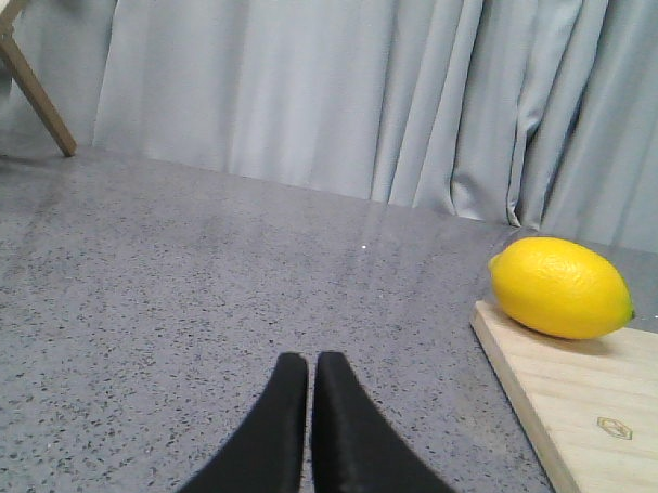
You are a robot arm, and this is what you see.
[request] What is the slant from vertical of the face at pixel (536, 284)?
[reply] 13°
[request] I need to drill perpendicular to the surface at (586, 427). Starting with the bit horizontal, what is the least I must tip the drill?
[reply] 90°
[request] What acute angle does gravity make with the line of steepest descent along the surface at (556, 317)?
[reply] 17°
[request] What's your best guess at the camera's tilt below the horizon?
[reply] 19°
